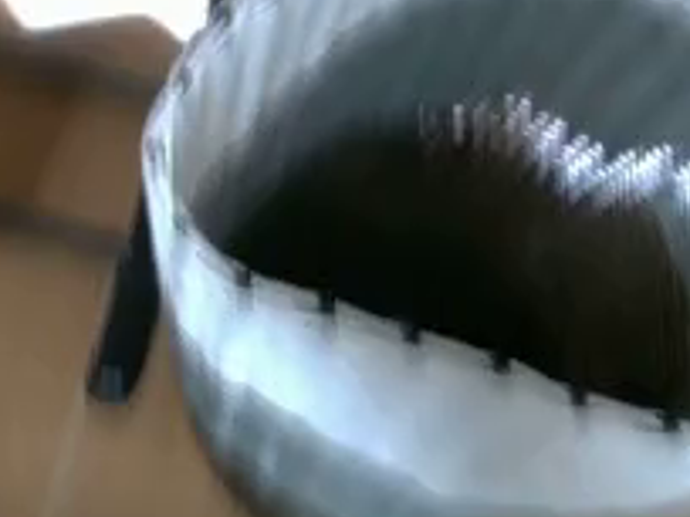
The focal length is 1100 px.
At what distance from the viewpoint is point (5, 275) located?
0.82 m

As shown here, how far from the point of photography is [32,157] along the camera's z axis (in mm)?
863

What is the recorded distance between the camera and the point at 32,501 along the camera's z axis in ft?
2.51

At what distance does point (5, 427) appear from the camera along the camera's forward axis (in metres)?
0.78

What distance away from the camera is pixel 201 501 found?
0.81 m
